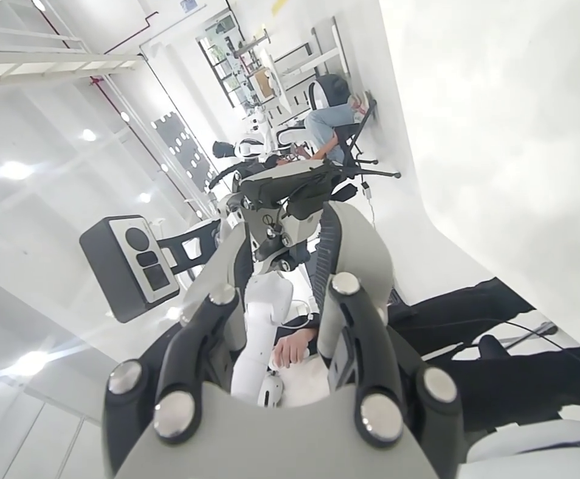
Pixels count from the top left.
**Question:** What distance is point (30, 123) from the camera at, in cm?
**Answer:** 417.3 centimeters

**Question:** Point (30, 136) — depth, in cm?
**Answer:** 410.7 centimeters

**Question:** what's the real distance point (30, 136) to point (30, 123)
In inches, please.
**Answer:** 10.4 inches

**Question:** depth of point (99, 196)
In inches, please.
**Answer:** 184.8 inches

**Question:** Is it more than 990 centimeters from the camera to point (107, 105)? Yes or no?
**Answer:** No

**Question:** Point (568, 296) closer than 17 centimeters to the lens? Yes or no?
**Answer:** No

